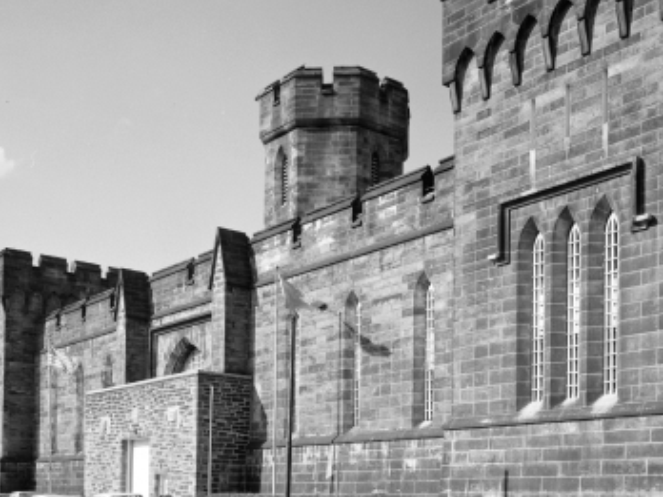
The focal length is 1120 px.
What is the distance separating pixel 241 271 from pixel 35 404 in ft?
67.9

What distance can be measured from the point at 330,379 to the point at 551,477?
1041 centimetres

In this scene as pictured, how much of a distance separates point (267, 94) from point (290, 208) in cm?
418

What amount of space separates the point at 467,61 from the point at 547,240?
483 centimetres

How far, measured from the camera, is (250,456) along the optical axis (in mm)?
33418

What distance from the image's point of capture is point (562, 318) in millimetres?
21889

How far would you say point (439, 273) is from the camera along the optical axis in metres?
27.0

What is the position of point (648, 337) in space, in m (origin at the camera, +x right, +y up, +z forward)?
(5.55, -1.57, 19.55)

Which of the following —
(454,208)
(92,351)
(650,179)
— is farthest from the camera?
(92,351)

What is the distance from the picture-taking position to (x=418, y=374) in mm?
27650

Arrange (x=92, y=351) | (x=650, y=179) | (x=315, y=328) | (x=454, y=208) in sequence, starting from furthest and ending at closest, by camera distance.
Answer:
(x=92, y=351) > (x=315, y=328) > (x=454, y=208) > (x=650, y=179)

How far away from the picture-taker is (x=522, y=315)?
885 inches

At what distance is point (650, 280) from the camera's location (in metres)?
19.7

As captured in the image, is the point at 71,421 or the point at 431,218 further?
the point at 71,421

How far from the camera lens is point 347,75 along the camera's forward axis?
121 ft

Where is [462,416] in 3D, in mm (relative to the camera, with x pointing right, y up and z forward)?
(2715, -3488, 23287)

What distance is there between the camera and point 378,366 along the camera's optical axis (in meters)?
28.8

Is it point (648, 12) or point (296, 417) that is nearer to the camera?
point (648, 12)

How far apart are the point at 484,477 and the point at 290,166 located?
17254 millimetres

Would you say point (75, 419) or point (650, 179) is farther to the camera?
point (75, 419)

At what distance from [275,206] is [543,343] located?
17.6 metres

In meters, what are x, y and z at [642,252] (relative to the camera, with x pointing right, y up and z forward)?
(5.55, -0.07, 19.92)

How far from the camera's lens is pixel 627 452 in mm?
19531
